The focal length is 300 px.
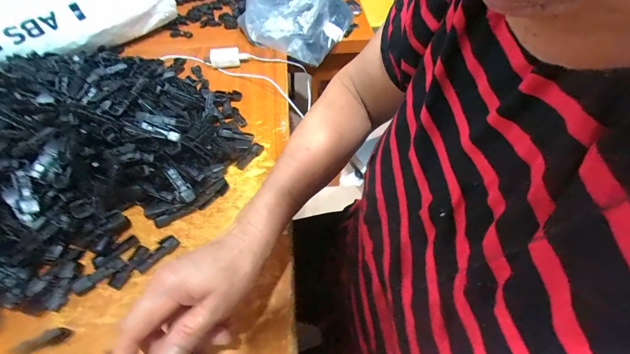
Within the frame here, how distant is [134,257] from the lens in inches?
13.44

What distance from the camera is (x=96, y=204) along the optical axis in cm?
35.5

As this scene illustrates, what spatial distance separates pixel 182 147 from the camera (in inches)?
15.64

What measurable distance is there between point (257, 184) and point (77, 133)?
0.230 meters

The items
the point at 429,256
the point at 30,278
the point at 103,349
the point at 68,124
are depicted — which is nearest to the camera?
the point at 429,256

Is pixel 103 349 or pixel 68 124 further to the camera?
pixel 68 124

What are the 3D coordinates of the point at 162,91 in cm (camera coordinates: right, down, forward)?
(-24.4, -13.6, 47.2)

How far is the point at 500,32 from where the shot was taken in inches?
6.69

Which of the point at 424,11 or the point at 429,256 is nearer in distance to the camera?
the point at 429,256

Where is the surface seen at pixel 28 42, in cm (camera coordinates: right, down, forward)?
(-49.8, -23.4, 51.3)

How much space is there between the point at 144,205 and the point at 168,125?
0.373ft

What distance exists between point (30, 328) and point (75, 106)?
0.264m

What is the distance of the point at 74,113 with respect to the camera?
0.379 m

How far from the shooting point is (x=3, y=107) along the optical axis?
13.92 inches

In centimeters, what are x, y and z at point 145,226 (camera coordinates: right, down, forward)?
(-21.4, 6.2, 37.2)

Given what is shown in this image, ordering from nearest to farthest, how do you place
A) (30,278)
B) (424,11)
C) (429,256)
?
(429,256) → (424,11) → (30,278)

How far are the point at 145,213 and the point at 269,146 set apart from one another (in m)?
0.190

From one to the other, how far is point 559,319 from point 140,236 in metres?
0.393

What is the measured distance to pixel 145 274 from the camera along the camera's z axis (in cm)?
33.4

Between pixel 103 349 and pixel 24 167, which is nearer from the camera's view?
pixel 103 349

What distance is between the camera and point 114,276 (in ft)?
1.084

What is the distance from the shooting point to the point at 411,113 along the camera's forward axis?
22.8cm

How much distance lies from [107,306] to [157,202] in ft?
0.408
